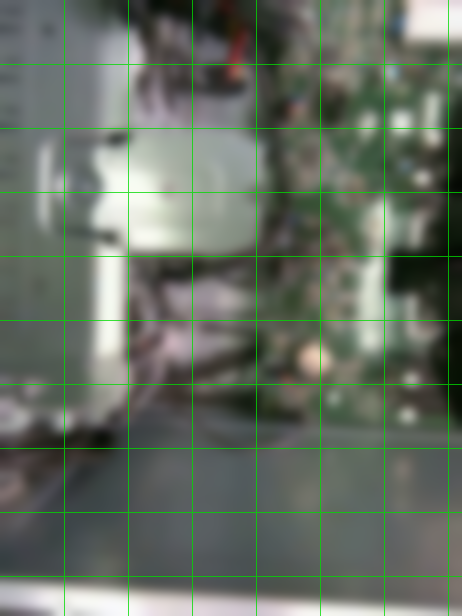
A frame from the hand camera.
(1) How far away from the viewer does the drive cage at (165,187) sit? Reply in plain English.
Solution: 15.1 cm, roughly.
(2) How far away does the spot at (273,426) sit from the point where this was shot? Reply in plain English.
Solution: 23.0 cm.
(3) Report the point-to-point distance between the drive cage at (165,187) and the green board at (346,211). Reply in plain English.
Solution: They're about 12.4 cm apart.
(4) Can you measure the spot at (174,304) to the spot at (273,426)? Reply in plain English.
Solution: Roughly 9.8 cm in a straight line.
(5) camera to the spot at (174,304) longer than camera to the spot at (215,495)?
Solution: Yes
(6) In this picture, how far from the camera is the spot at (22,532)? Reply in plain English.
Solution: Close to 12.2 cm.
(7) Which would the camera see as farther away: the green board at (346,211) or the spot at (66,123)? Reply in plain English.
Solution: The green board at (346,211) is the more distant one.
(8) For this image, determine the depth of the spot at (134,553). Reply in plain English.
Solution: It's about 11.4 cm away.
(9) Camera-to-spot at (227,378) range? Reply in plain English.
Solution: Looks like 25.2 cm.
